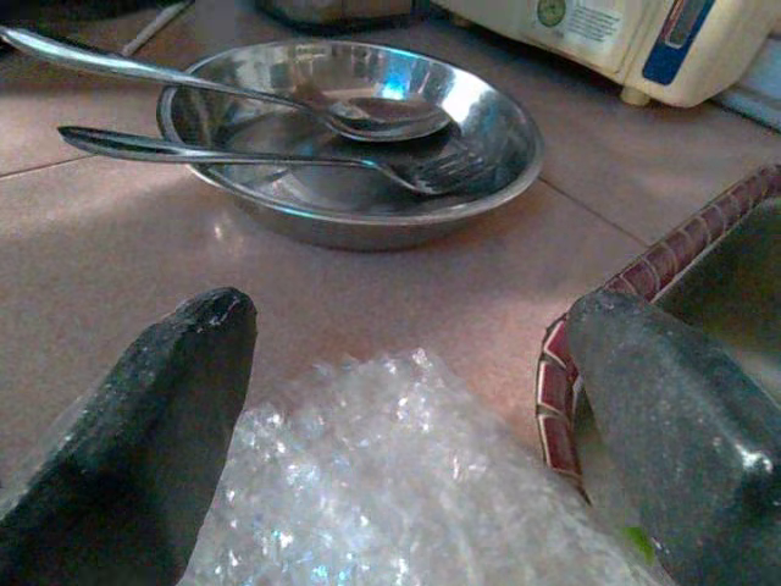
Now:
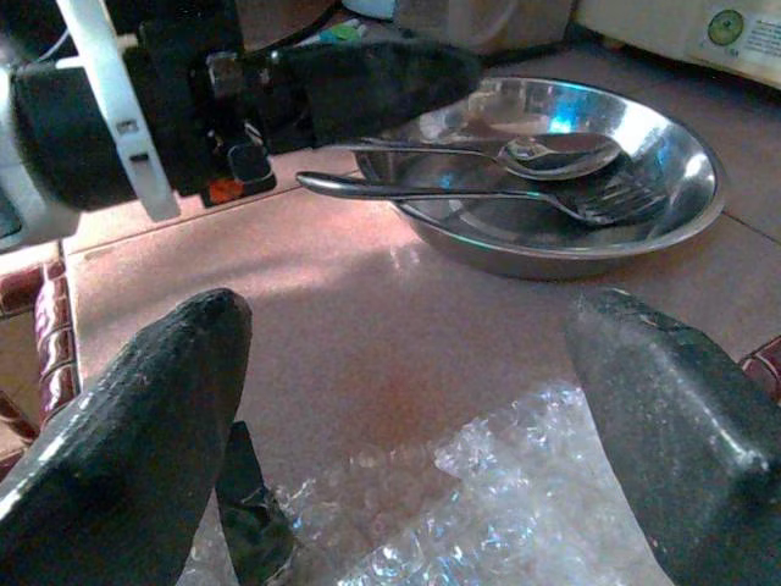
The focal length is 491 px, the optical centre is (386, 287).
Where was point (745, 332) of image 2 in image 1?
[559, 295]
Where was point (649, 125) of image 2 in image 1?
[476, 93]
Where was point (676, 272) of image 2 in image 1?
[501, 240]
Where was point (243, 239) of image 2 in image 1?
[16, 213]
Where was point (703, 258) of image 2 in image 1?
[526, 225]
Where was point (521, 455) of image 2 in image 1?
[311, 442]
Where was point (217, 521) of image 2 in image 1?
out of view
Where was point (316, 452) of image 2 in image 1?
hidden
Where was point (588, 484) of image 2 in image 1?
[379, 465]
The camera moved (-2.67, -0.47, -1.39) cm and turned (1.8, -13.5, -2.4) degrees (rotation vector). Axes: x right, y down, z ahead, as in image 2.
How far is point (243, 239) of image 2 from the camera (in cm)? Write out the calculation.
In image 1: (16, 213)
Lens distortion: small
Corrected for the turn = (16, 213) rotated by (-1.8, 13.5, 2.4) degrees = (176, 226)
Disparity in x = 176 − 243 = -67 px
Pixels from centre = 176 − 386 = -210 px
Depth = (focal length × move right − pixels from centre × move ahead) / disparity = (491 × (-2.67) − (-210) × (-1.39)) / (-67) = (-1310.97 − 291.9) / (-67) = -1602.87 / (-67) = 23.9 cm
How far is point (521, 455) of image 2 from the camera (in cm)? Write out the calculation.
In image 1: (311, 442)
Lens distortion: small
Corrected for the turn = (311, 442) rotated by (-1.8, 13.5, 2.4) degrees = (420, 457)
Disparity in x = 420 − 521 = -101 px
Pixels from centre = 420 − 386 = 34 px
Depth = (focal length × move right − pixels from centre × move ahead) / disparity = (491 × (-2.67) − 34 × (-1.39)) / (-101) = (-1310.97 − (-47.26)) / (-101) = -1263.71 / (-101) = 12.5 cm
